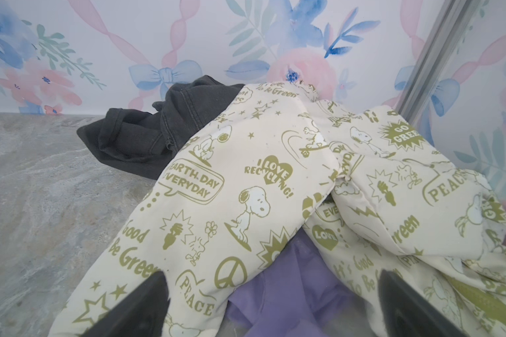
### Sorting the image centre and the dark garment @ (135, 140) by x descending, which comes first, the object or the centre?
the centre

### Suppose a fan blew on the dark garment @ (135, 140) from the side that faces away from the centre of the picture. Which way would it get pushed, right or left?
right

